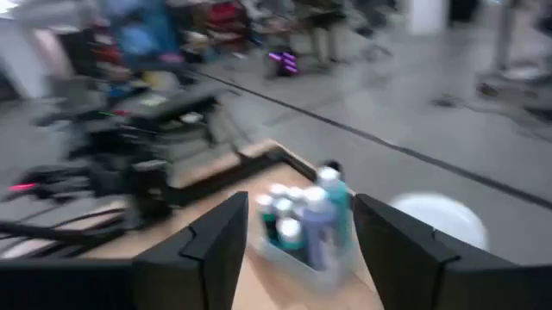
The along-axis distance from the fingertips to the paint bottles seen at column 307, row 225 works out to 0.223 m.
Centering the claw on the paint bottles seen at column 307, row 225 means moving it 0.031 m right and 0.161 m down.
